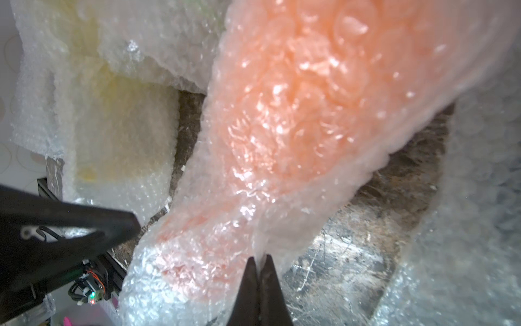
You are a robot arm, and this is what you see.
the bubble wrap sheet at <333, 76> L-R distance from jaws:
Right by 2 cm.
